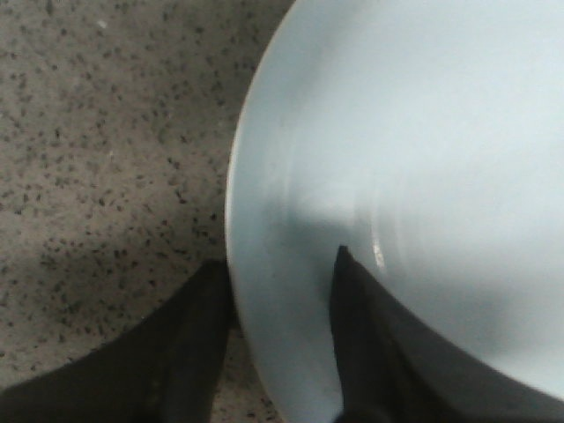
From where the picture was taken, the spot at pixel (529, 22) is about 0.12m away.
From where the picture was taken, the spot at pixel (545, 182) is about 0.12m away.
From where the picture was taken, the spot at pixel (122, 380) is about 0.06m away.
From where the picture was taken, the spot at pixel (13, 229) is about 0.12m away.
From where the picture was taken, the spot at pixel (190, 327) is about 0.08m away.
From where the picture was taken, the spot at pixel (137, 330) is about 0.08m away.
